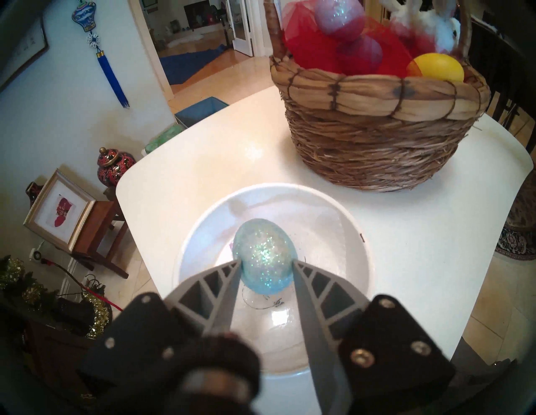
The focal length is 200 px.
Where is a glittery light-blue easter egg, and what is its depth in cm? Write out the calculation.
Position in the image: (265, 258)
Endpoints: (250, 220), (279, 291)
Size in pixels = √((279 - 250)² + (291 - 220)²) = 77 px
Real size ≈ 5.1 cm
Depth = focal length · real size / size in pixels = 200 · 5.1 / 77 = 13.2 cm
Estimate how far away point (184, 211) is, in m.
0.240
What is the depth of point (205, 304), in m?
0.085
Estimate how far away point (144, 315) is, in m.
0.066
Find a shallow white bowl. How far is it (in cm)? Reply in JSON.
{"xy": [342, 231], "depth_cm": 15.5}
